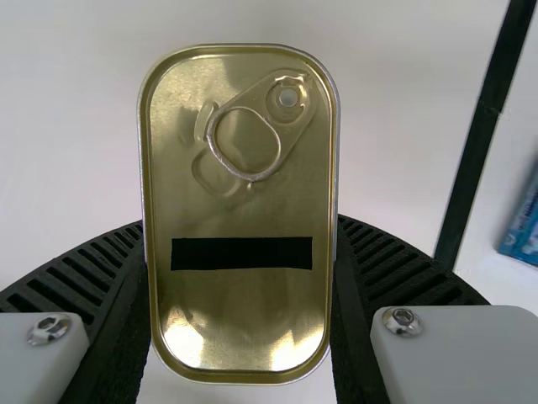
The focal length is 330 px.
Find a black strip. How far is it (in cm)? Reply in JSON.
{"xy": [510, 39], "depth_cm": 24.0}
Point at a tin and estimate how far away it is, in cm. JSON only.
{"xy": [239, 119], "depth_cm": 8.9}
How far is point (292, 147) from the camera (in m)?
0.090
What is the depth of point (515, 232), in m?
0.244
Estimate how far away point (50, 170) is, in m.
0.251
